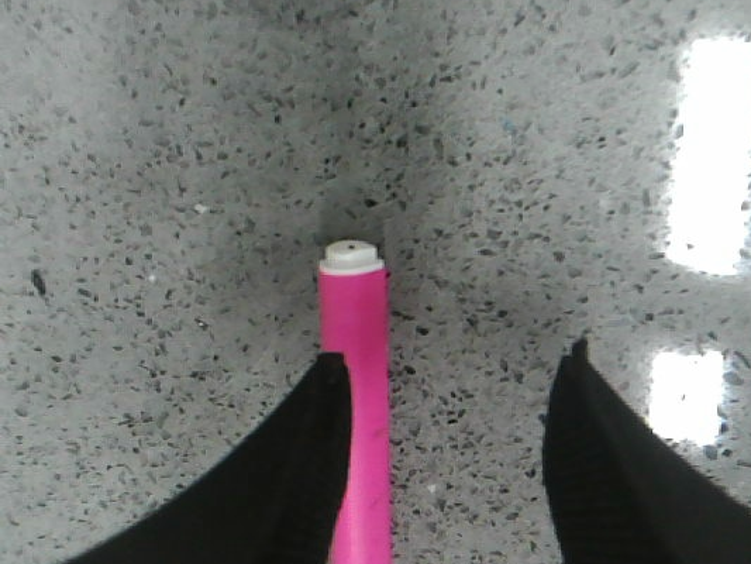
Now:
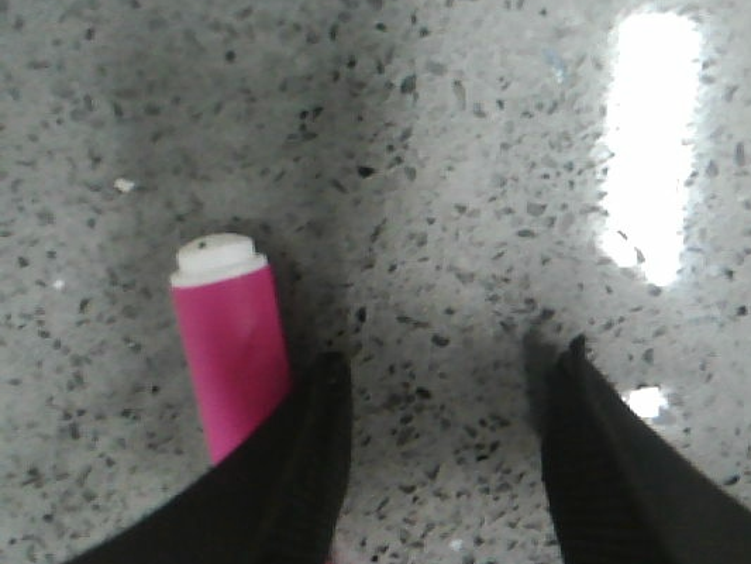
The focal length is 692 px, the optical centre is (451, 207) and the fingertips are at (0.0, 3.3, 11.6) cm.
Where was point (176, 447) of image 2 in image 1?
[229, 402]
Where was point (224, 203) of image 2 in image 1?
[270, 223]
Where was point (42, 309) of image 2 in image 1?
[140, 295]
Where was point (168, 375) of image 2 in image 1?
[225, 348]
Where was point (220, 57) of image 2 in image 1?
[270, 119]
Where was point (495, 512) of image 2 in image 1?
[461, 464]
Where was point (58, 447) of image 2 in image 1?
[146, 398]
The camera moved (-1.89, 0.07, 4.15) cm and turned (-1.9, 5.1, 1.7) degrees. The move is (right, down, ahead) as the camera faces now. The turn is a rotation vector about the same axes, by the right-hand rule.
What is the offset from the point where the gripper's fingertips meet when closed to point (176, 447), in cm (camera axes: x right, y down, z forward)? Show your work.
Same point in image 1: (229, 402)
Lens distortion: small
Without the rotation = (229, 402) rotated by (1.9, -5.1, -1.7) degrees = (167, 391)
Disparity in y = 391 - 447 = -56 px
Pixels from centre = 391 - 207 = 184 px
Depth = (focal length * move down - pixels from centre * move ahead) / disparity = (692 * 0.07 - 184 * 4.15) / (-56) = (48.44 - 763.6) / (-56) = -715.16 / (-56) = 12.8 cm
Right of the camera = (x - centre x) * depth / focal length = (176 - 451) * 12.8 / 692 = -5.1 cm
Down from the camera = (y - centre y) * depth / focal length = (447 - 207) * 12.8 / 692 = 4.4 cm
From the fingertips = (right, down, depth) - fingertips = (-5.1, 4.4, 12.8) - (0.0, 3.3, 11.6) = (-5.1, 1.1, 1.2) cm
Is that point where the fingertips would close? maybe
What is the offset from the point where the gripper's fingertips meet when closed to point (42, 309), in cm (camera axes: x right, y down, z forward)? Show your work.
Same point in image 1: (140, 295)
Lens distortion: small, but the shift is too small to rely on once the turn is undone
Depth: about 12.5 cm
Right of the camera = (x - centre x) * depth / focal length = (42 - 451) * 12.5 / 692 = -7.4 cm
Down from the camera = (y - centre y) * depth / focal length = (309 - 207) * 12.5 / 692 = 1.8 cm
From the fingertips = (right, down, depth) - fingertips = (-7.4, 1.8, 12.5) - (0.0, 3.3, 11.6) = (-7.4, -1.5, 0.9) cm
Is that point where the fingertips would close? no
